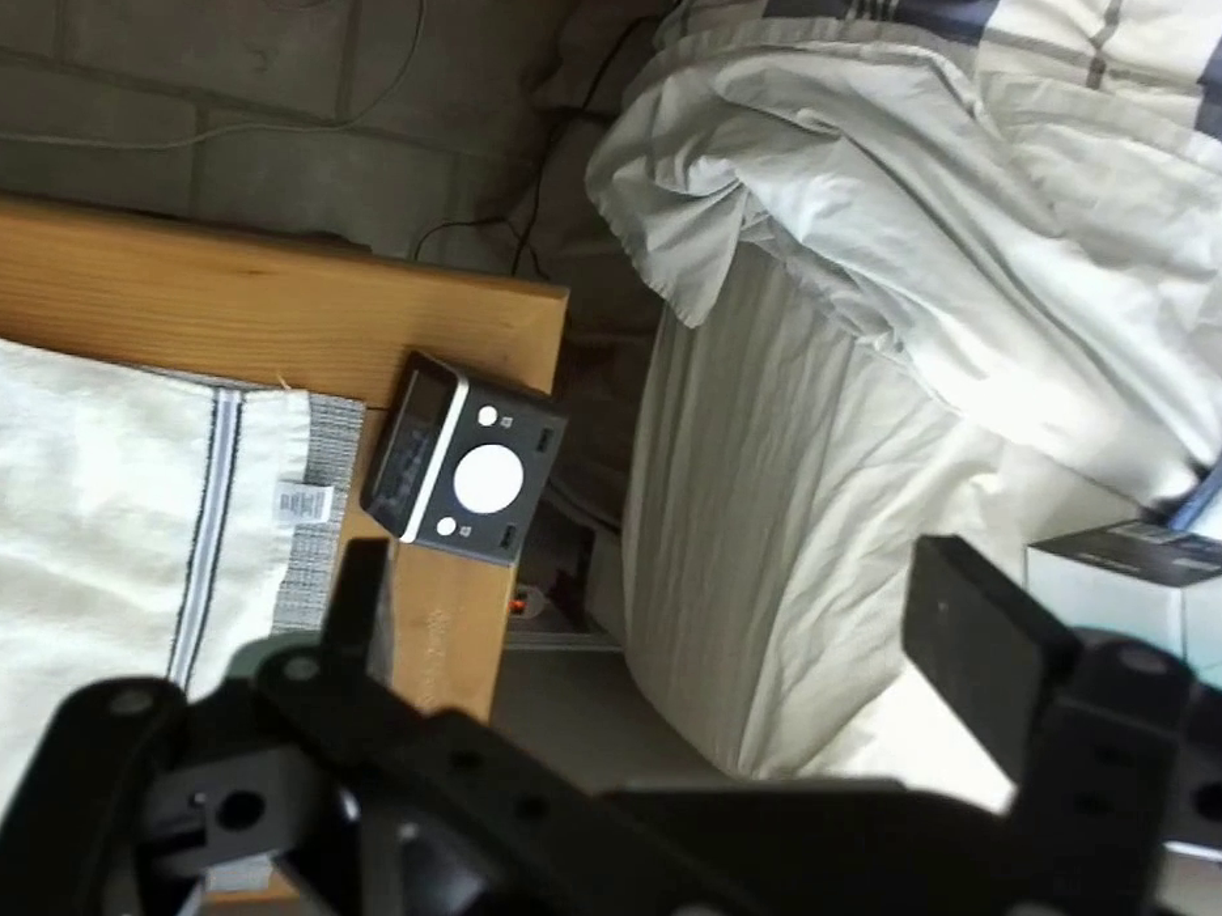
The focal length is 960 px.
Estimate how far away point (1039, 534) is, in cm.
70.9
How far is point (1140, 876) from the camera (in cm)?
7.4
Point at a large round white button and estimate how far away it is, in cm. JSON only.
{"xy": [487, 473], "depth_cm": 53.3}
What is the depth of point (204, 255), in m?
0.520
